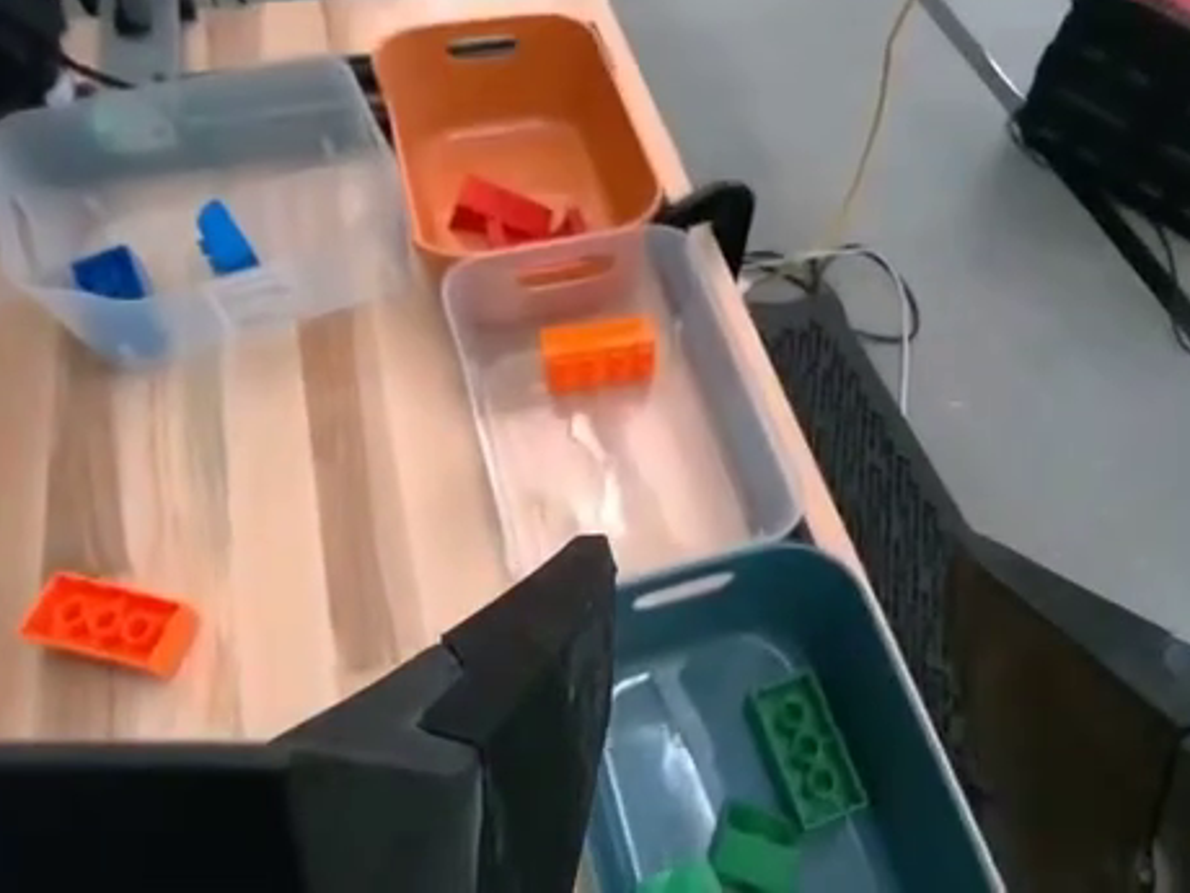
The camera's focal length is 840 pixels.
Prompt: Tell me the width of the orange block in the real world. Use centimetres. Answer in JSON.
Response: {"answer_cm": 4.0}

Prompt: Given the orange block and the orange bin, return the one farther from the camera. Answer in JSON.
Response: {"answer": "orange bin"}

Prompt: What is the length of the orange block at its widest or tallest, whichever is longer (centimetres)? Answer in JSON.
Response: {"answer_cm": 6.5}

